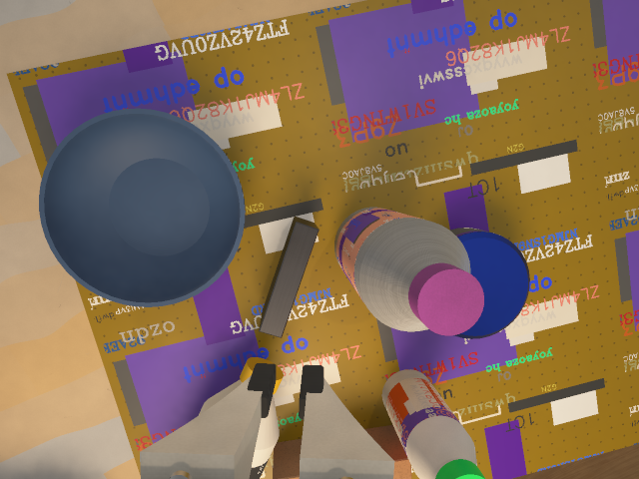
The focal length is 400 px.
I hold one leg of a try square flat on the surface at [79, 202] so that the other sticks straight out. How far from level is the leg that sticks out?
49°.
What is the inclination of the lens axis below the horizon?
80°.
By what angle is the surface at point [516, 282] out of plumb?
90°.
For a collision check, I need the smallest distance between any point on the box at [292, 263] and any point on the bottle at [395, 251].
0.020 m.
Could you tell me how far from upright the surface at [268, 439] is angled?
34°.
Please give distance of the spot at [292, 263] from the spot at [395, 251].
0.094 m.
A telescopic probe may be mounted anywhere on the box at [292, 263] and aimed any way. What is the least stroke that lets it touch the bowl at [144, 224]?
0.032 m.
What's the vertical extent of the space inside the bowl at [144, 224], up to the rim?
0.034 m.
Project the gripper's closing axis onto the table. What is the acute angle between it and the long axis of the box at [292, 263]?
73°.
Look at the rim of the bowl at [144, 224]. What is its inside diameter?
0.127 m.
